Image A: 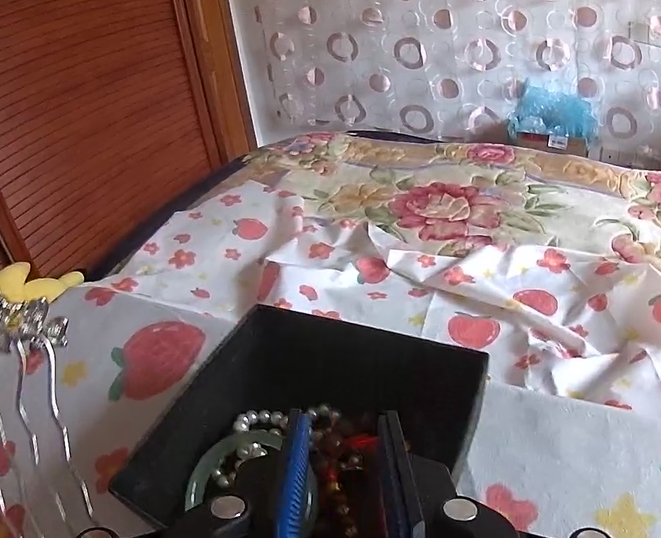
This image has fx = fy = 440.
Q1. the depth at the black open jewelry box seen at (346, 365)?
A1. Around 8.6 in

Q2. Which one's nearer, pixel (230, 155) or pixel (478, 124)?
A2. Pixel (230, 155)

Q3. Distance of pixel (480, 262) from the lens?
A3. Around 29.9 in

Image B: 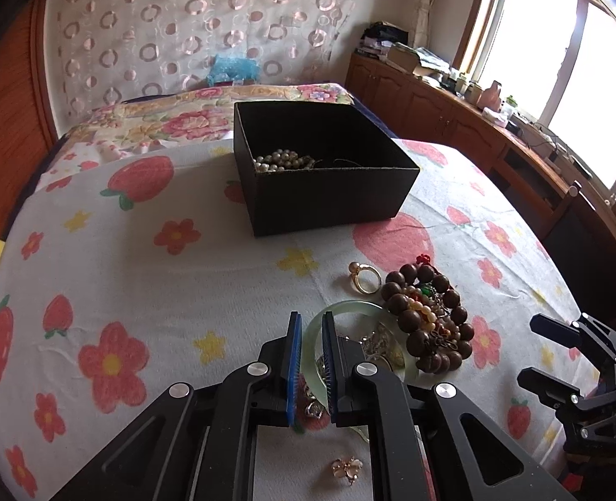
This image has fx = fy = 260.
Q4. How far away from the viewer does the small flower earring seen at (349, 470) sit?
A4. Around 3.6 in

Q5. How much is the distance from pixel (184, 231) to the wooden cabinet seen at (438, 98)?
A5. Around 62.5 in

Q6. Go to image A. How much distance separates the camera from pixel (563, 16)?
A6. Around 54.8 in

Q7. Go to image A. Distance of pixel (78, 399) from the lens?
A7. Around 10.8 in

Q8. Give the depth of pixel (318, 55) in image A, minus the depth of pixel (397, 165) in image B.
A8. 68.3 in

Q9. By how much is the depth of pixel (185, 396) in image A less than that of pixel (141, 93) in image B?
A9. 44.4 in

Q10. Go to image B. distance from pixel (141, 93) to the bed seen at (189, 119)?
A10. Around 42.8 in

